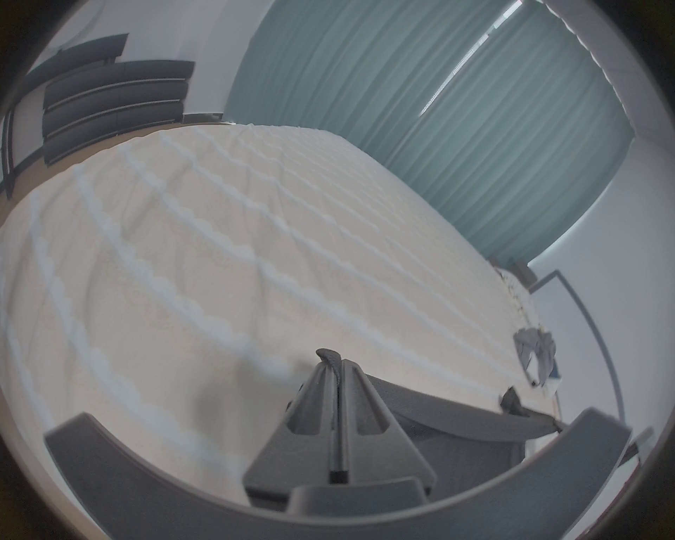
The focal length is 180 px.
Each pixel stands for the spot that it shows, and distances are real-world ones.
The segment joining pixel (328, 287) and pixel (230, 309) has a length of 10 cm.
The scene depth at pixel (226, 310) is 13 cm.
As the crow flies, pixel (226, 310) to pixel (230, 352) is 3 cm.
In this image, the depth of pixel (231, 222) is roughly 19 cm.
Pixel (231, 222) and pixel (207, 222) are 3 cm apart.
